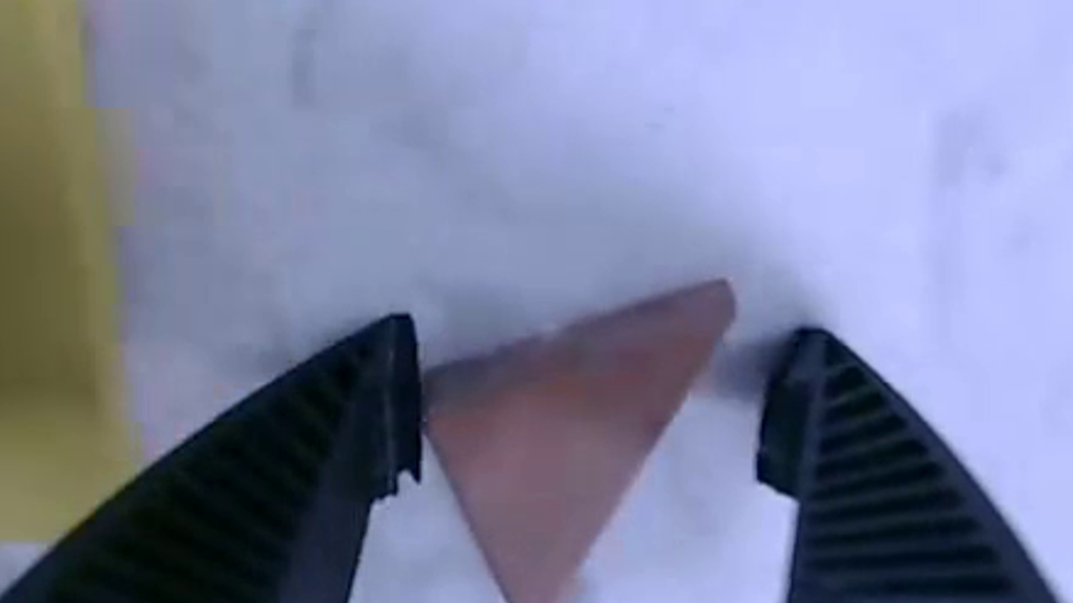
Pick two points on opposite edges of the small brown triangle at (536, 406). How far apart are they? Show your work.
True size ≈ 2.2 cm
Edge pixels: (462, 360), (637, 468)
Apparent size = √((637 - 462)² + (468 - 360)²) = 206 px
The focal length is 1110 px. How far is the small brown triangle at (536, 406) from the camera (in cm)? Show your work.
Distance = focal length × true size / apparent size = 1110 × 2.2 / 206 = 11.9 cm
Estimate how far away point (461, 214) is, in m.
0.115
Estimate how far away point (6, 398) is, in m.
0.123
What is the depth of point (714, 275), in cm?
11.6
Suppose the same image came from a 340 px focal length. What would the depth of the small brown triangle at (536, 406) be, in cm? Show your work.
Distance = focal length × true size / apparent size = 340 × 2.2 / 206 = 3.6 cm
